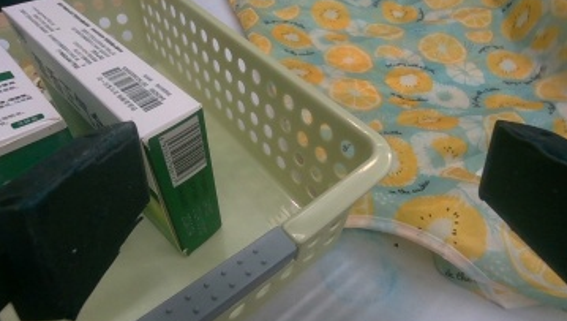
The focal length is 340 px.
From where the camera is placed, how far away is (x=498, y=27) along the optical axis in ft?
1.272

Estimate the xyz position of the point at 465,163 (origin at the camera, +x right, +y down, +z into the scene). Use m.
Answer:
(0.132, 0.002, 0.243)

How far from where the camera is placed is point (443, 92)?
0.311 m

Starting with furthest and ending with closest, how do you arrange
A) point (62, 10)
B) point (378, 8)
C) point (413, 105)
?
1. point (378, 8)
2. point (413, 105)
3. point (62, 10)

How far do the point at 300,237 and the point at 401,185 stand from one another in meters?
0.126

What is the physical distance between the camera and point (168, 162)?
14.5cm

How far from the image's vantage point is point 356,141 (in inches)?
6.31

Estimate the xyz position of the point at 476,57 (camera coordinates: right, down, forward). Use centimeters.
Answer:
(20.7, -11.0, 35.6)

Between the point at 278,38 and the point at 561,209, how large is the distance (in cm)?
33.4

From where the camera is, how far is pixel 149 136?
131 mm

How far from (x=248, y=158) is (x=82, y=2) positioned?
19.1cm

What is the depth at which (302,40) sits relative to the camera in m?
0.363

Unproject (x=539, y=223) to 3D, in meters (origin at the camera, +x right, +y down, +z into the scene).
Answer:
(0.054, 0.013, 0.070)

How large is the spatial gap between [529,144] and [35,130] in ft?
0.534

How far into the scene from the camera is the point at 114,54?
164 mm

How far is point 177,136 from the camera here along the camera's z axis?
5.56 inches

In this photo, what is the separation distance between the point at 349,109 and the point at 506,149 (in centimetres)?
21.5

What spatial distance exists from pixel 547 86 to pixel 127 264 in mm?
394

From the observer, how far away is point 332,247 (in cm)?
20.7

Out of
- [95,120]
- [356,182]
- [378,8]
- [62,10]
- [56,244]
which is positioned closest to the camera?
[56,244]

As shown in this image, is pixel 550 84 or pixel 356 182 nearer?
pixel 356 182

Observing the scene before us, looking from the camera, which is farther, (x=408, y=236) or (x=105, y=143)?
(x=408, y=236)

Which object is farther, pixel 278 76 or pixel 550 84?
pixel 550 84
